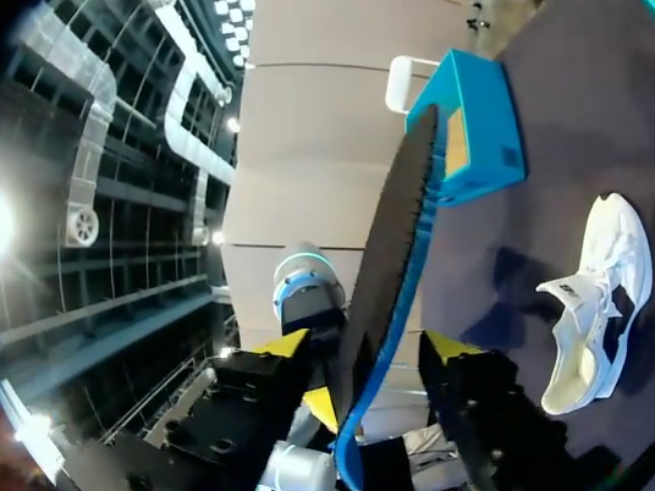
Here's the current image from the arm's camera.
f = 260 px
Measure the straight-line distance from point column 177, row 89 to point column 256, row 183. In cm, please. approximately 349.0 centimetres
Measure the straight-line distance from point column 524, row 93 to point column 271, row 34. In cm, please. approximately 199.6 centimetres
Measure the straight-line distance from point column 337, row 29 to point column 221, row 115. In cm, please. approximately 470.0 centimetres
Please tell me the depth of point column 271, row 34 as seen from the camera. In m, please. approximately 1.509 metres
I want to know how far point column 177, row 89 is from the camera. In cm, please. approximately 336.1 centimetres
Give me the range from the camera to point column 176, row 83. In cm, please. approximately 321.6 centimetres
